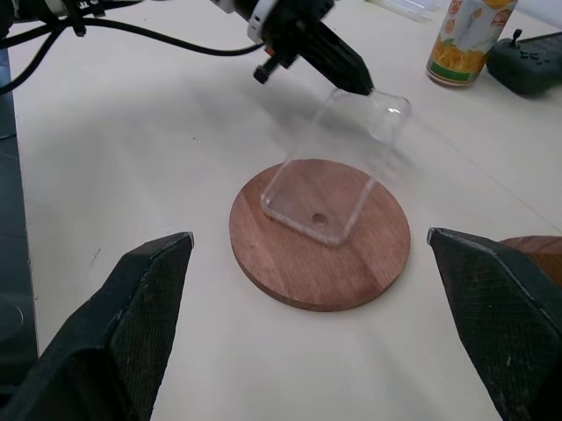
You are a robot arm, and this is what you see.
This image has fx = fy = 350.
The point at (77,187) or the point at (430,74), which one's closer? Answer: the point at (77,187)
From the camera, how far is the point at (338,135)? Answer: around 14.3 inches
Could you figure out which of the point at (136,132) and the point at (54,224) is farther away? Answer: the point at (136,132)
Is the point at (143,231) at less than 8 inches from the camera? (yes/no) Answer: no
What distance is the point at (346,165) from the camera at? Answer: around 12.5 inches
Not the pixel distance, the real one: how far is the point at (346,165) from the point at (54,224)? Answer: around 10.0 inches
